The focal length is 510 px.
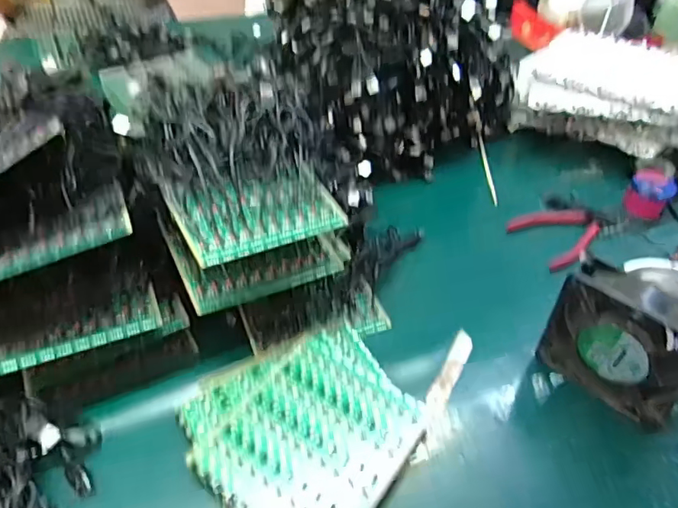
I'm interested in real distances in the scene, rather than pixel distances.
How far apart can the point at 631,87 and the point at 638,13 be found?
1.106 feet

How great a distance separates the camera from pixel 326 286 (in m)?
0.566

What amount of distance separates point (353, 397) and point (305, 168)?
0.736ft

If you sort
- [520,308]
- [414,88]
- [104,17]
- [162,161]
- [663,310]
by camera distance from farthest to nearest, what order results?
[104,17], [414,88], [520,308], [162,161], [663,310]

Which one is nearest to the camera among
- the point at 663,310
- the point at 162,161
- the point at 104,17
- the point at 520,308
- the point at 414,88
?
the point at 663,310

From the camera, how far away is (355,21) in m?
0.639

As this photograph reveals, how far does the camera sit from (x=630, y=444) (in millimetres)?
438

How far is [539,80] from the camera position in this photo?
77.1 centimetres

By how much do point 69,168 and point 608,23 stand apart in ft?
2.846

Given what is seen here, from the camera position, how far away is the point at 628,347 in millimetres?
422

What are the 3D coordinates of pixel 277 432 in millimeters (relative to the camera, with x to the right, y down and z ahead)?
(-51, 150, 432)

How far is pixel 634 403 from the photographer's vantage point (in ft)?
1.485

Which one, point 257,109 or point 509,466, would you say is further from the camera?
point 257,109

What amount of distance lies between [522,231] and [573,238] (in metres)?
0.061

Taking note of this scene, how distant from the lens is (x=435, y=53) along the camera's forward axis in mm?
649

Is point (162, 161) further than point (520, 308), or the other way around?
point (520, 308)

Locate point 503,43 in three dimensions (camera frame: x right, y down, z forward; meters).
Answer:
(0.232, -0.297, 0.714)

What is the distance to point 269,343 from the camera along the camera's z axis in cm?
51.7

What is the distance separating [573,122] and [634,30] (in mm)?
349

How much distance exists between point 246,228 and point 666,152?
634 mm

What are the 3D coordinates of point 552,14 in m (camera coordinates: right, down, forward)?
(0.421, -0.472, 0.997)

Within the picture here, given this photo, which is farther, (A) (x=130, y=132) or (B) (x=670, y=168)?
(B) (x=670, y=168)

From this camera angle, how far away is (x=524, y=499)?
41.4 cm
